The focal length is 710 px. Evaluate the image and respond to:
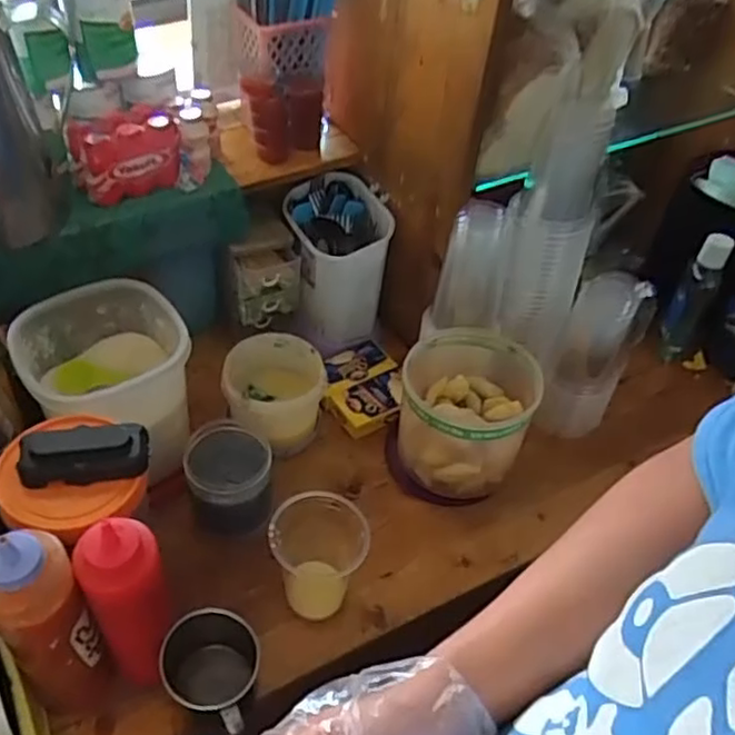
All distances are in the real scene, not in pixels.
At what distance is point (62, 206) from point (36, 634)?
0.474 metres

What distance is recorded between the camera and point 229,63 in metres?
0.939

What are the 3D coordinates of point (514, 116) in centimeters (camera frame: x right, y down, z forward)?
(14.1, -25.0, 73.5)

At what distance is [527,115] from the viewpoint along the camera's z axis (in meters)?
0.739

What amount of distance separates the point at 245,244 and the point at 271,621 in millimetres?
444

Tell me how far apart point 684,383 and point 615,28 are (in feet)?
1.455

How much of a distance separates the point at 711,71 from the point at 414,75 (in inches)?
18.12

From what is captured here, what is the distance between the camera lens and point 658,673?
0.279 meters

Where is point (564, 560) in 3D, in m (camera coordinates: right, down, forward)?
(0.114, 0.115, 0.434)

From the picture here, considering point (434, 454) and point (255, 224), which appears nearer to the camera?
point (434, 454)

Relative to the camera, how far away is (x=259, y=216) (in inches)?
34.61

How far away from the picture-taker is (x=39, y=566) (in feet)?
1.576

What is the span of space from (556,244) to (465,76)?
0.660 feet

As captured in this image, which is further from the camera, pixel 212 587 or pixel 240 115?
pixel 240 115

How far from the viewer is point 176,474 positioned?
0.758 metres

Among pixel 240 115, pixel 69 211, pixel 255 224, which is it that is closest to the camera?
pixel 69 211

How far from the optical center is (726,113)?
37.95 inches

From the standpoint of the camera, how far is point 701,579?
0.286m

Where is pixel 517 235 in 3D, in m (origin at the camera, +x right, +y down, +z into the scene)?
(0.156, -0.141, 0.788)

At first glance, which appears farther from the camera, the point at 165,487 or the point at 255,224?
the point at 255,224

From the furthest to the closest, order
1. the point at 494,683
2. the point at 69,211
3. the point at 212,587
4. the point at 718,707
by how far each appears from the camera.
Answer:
the point at 69,211
the point at 212,587
the point at 494,683
the point at 718,707

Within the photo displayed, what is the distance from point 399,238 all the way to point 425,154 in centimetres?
10.8

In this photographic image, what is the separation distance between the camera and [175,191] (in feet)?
2.663
